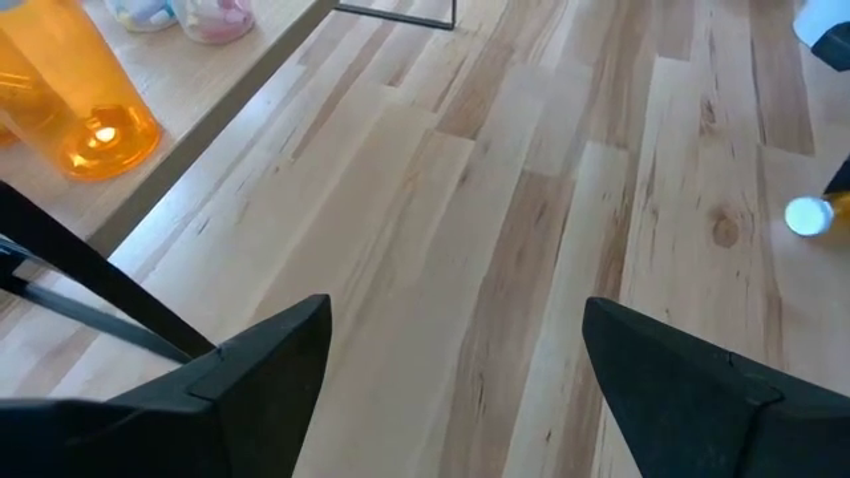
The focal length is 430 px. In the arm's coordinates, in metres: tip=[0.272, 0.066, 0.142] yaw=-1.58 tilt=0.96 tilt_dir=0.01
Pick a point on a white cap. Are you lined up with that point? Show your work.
White cap: pixel (810, 213)
Spot straight below the gripper: (455, 441)
Gap right in the image ~ 0.258 m
Gap up in the image ~ 0.144 m
Image right, in the arm's axes = (cos(yaw), sin(yaw)) = (cos(-1.58), sin(-1.58)) = (-0.009, -1.000)
Image up, in the arm's axes = (-sin(yaw), cos(yaw)) = (1.000, -0.009)
Move = gap right * image right + gap up * image up = 0.258 * (-0.009, -1.000) + 0.144 * (1.000, -0.009) = (0.142, -0.259) m
New position = tip + move = (0.272, 0.066) + (0.142, -0.259) = (0.414, -0.193) m
Distance to move = sqrt(0.142**2 + (-0.259)**2) = 0.295 m
Lined up (within 0.02 m)? 0.295 >= 0.02, so no
